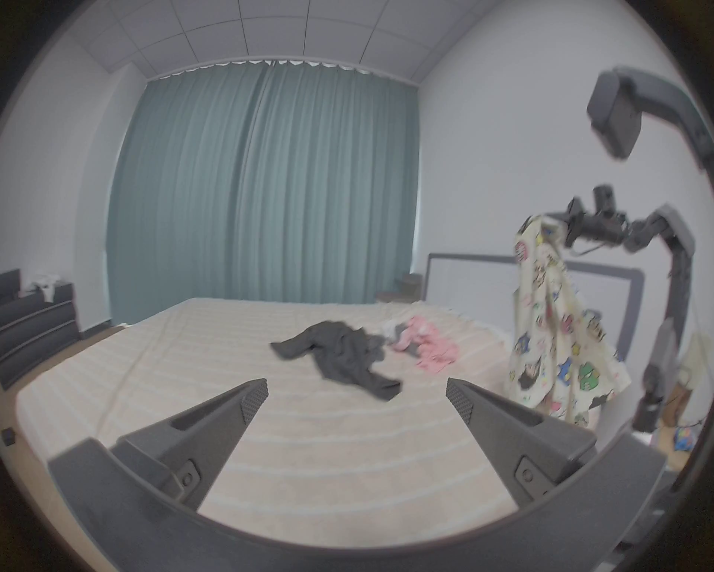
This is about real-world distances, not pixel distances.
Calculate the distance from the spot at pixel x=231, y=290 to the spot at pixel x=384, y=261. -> ~148 cm
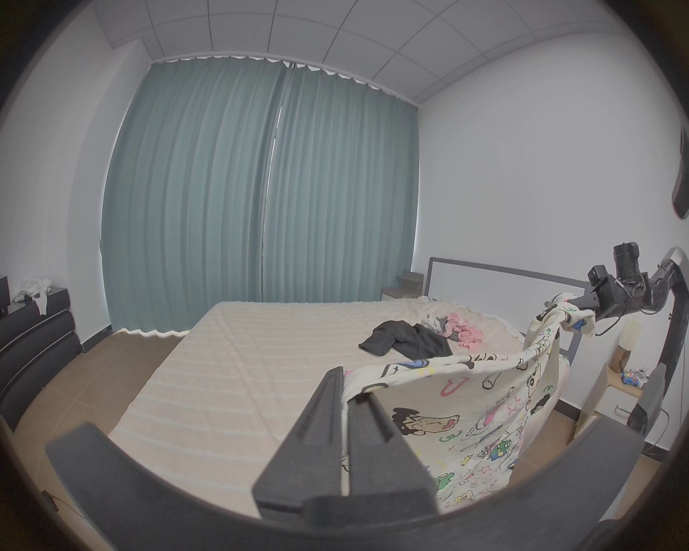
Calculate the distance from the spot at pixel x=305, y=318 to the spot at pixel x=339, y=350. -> ~43 cm
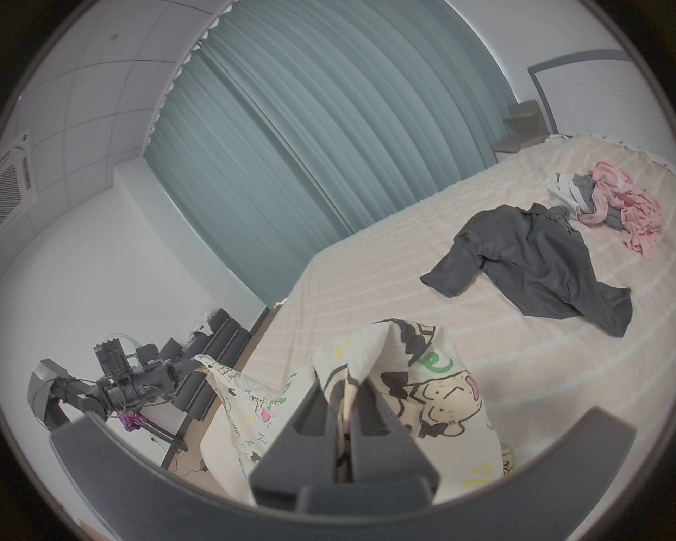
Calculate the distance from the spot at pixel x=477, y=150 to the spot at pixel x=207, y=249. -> ~297 cm
